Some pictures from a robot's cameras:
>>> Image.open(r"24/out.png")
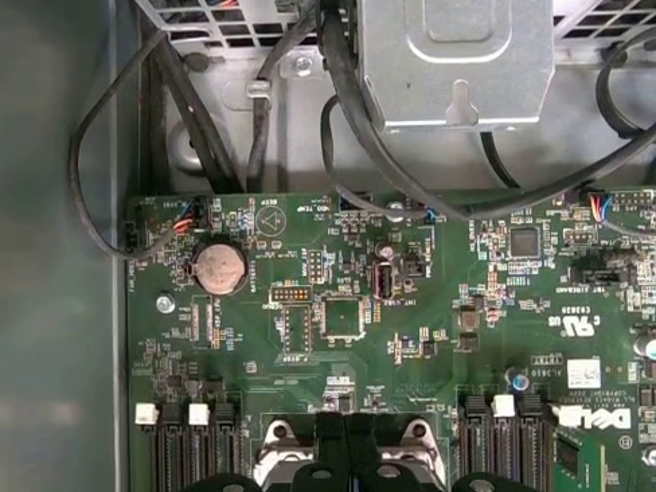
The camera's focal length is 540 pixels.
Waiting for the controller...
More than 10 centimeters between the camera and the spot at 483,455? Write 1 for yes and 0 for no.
1
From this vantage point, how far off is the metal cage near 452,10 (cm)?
13.4
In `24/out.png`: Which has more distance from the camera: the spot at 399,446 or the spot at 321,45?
spot at 399,446
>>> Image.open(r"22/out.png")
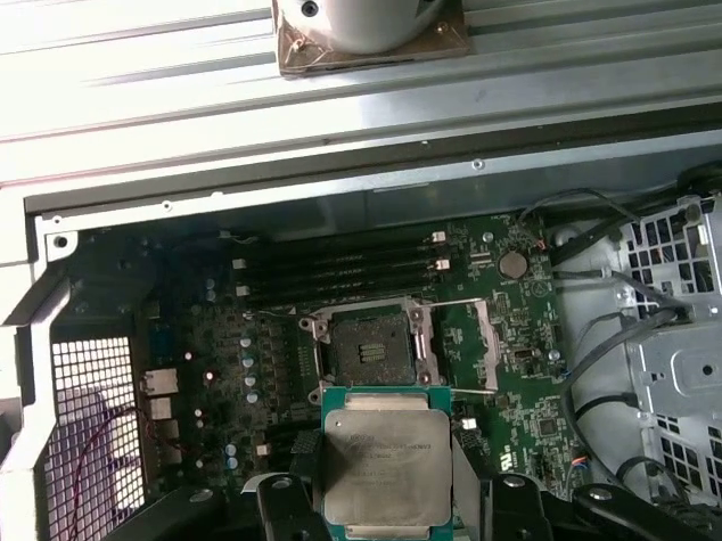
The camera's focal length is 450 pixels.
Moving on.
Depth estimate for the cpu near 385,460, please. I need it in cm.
15.6
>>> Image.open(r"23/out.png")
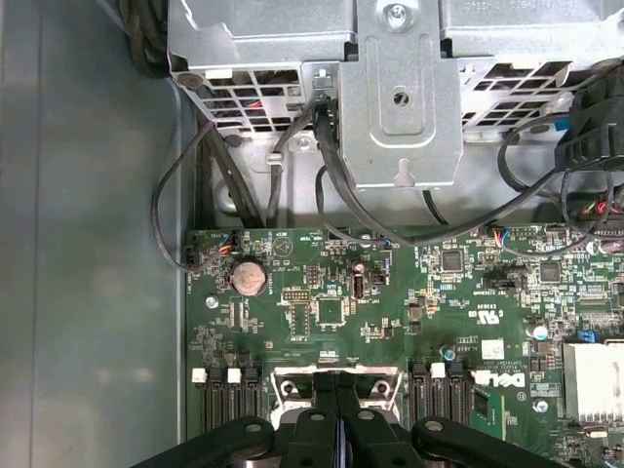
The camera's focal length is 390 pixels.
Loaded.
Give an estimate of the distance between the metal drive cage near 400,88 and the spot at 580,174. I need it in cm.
15.8
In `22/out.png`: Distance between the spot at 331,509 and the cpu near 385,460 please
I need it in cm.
2.5
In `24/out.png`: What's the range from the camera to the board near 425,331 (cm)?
21.7
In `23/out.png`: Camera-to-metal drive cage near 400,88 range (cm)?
15.7
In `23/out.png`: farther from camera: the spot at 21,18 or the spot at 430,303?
spot at 430,303
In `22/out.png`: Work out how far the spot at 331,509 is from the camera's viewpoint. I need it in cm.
15.4
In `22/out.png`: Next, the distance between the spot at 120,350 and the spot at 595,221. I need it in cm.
36.2
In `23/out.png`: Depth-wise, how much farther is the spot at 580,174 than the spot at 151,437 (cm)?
4.6
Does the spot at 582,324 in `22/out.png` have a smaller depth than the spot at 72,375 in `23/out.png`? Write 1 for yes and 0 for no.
0
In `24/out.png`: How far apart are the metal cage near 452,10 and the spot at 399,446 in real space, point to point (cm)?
16.1
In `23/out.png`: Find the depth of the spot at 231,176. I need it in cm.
24.9
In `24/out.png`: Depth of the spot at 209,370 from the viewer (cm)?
21.8
